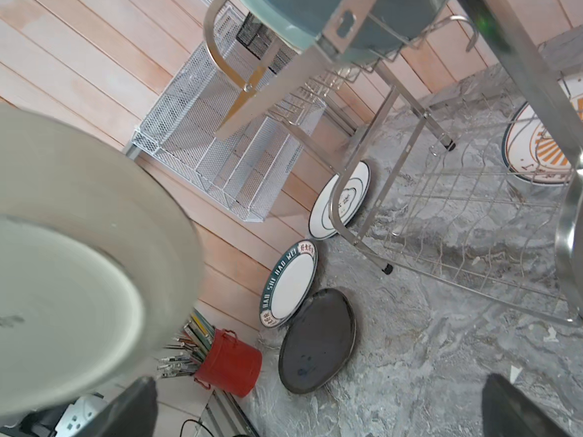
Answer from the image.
What distance is the dish rack located at (537, 268) from the camera at? Answer in cm. Answer in JSON. Answer: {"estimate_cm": 35.5}
How far must I translate sideways so my jaws align with the dish rack located at (537, 268)? Answer in cm. Answer in JSON. Use signs: + is right. Answer: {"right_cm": 23.9}
